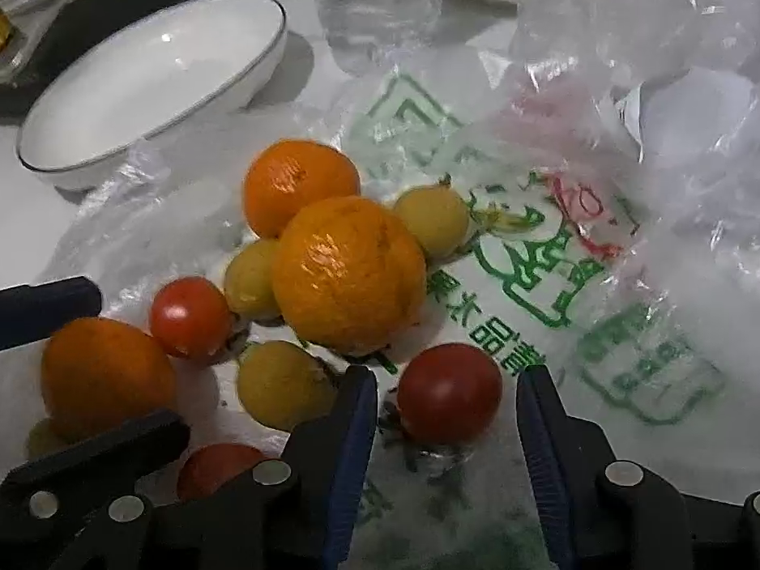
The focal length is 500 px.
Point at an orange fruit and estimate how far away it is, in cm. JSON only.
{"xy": [346, 268], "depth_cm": 12.5}
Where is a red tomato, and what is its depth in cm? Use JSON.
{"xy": [450, 389], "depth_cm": 11.4}
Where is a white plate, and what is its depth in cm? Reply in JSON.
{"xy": [215, 48], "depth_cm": 27.3}
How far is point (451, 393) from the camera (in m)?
0.11
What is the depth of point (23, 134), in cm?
21.1
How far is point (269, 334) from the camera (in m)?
0.16
